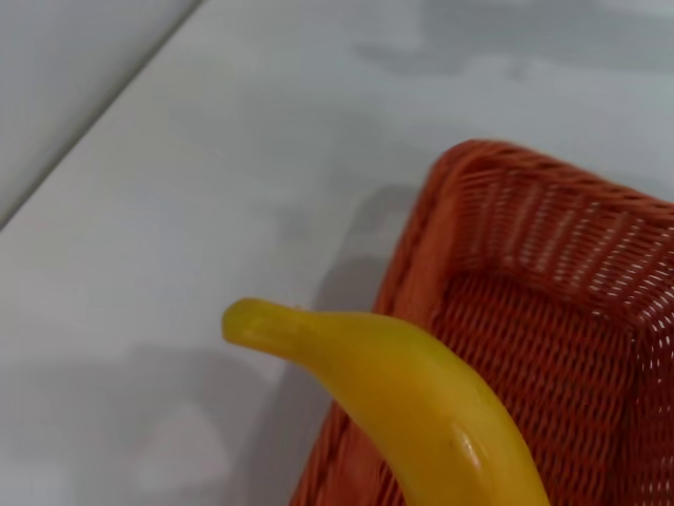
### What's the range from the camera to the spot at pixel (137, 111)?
It's 55.6 cm away.

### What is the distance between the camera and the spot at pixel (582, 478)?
It's roughly 40.2 cm from the lens.

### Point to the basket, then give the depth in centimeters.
(548, 307), 45.6 cm

